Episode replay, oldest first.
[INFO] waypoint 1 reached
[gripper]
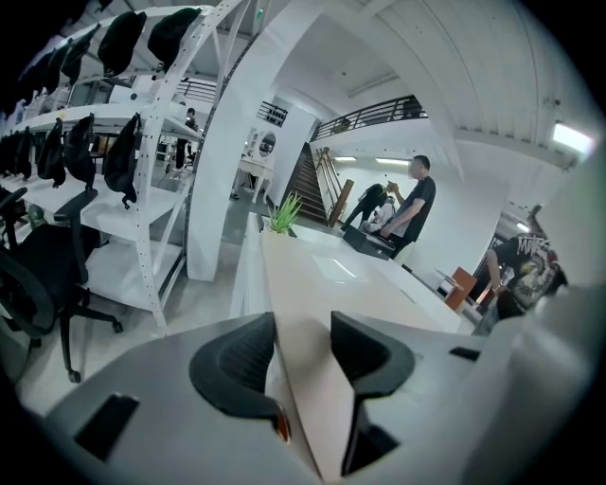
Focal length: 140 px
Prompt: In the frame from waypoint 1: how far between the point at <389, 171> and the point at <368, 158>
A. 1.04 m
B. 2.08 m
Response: A

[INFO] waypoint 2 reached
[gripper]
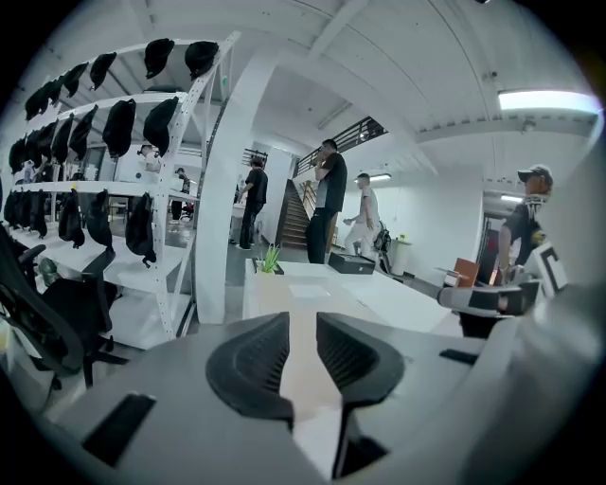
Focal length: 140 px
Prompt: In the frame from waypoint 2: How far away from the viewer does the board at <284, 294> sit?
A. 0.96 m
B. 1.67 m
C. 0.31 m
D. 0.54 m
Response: C

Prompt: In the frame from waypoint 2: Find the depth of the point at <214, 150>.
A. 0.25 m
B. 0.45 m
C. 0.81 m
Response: C

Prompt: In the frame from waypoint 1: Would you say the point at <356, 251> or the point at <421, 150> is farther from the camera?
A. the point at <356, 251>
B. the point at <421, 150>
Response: B

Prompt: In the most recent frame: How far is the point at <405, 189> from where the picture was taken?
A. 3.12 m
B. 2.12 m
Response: A

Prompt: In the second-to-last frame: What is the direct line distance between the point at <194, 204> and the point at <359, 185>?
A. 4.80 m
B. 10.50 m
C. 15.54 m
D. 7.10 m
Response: A

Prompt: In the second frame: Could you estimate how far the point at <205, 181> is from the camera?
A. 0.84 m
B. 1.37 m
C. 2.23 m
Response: A

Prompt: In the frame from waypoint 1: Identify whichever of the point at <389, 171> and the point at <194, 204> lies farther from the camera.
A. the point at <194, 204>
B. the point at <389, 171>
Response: B

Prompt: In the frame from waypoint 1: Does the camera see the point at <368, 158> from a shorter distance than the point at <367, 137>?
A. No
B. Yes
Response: A

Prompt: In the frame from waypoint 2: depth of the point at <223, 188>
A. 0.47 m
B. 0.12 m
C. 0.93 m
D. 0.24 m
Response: C

